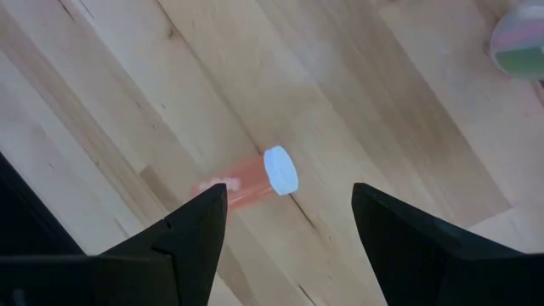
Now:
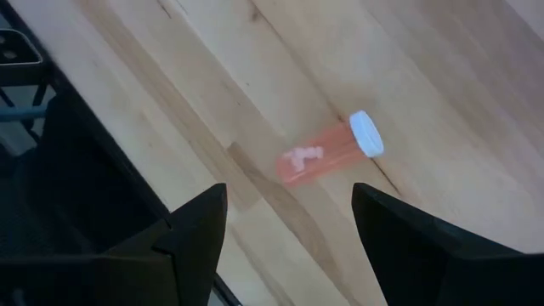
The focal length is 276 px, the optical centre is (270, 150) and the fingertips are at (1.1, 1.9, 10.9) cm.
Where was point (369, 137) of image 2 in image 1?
[283, 175]
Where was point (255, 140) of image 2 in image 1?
[170, 166]
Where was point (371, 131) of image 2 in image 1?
[286, 167]
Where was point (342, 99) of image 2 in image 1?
[260, 131]
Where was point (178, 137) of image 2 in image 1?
[83, 157]
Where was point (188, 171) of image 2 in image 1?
[95, 194]
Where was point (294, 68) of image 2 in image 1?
[213, 95]
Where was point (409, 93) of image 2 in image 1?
[323, 131]
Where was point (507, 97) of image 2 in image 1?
[406, 140]
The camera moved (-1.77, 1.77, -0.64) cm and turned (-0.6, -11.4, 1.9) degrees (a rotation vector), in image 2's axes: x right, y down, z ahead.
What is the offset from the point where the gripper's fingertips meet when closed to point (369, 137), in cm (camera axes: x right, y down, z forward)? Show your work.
Same point in image 1: (283, 175)
Lens distortion: small
Without the rotation = (283, 175) rotated by (0.6, 11.4, -1.9) degrees = (340, 171)
Shift in y = 171 − 137 = 34 px
Pixels from centre = 171 − 150 = 21 px
Depth = (focal length × move down − pixels from centre × move ahead) / shift = (276 × 1.77 − 21 × (-0.64)) / 34 = (488.52 − (-13.44)) / 34 = 501.96 / 34 = 14.8 cm
Right of the camera = (x − centre x) × depth / focal length = (369 − 270) × 14.8 / 276 = 5.3 cm
Down from the camera = (y − centre y) × depth / focal length = (137 − 150) × 14.8 / 276 = -0.7 cm
Offset = (right, down, depth) − fingertips = (5.3, -0.7, 14.8) − (1.1, 1.9, 10.9) = (4.2, -2.6, 3.9) cm
Between the fingers? no
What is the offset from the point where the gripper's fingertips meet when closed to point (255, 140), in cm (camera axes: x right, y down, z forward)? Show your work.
Same point in image 1: (170, 166)
Lens distortion: small
Without the rotation = (170, 166) rotated by (0.6, 11.4, -1.9) degrees = (229, 165)
Shift in x = 229 − 255 = -26 px
Pixels from centre = 229 − 270 = -41 px
Depth = (focal length × move right − pixels from centre × move ahead) / shift = (276 × (-1.77) − (-41) × (-0.64)) / (-26) = (-488.52 − 26.24) / (-26) = -514.76 / (-26) = 19.8 cm
Right of the camera = (x − centre x) × depth / focal length = (255 − 270) × 19.8 / 276 = -1.1 cm
Down from the camera = (y − centre y) × depth / focal length = (140 − 150) × 19.8 / 276 = -0.7 cm
Offset = (right, down, depth) − fingertips = (-1.1, -0.7, 19.8) − (1.1, 1.9, 10.9) = (-2.2, -2.6, 8.9) cm
Between the fingers? no
